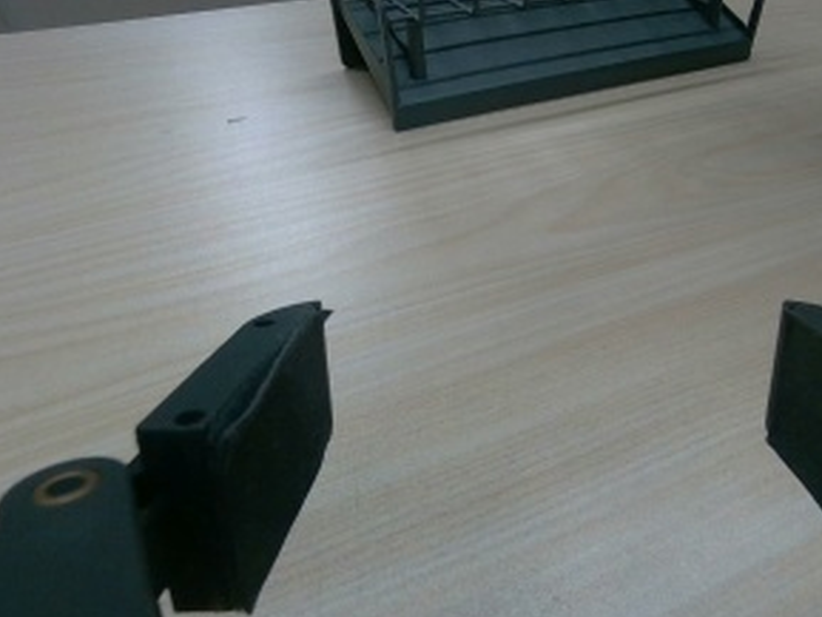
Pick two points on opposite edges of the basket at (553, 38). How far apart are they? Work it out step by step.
Actual span ≈ 24.1 cm
Edge pixels: (339, 41), (752, 41)
Apparent span = 752 - 339 = 413 px
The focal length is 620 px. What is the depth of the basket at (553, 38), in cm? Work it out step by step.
Distance = focal length · actual span / apparent span = 620 · 24.1 / 413 = 36.2 cm
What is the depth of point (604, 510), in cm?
14.6
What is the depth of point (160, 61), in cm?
36.6
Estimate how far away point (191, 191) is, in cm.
25.3
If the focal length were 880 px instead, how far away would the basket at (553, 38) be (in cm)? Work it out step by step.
Distance = focal length · actual span / apparent span = 880 · 24.1 / 413 = 51.4 cm
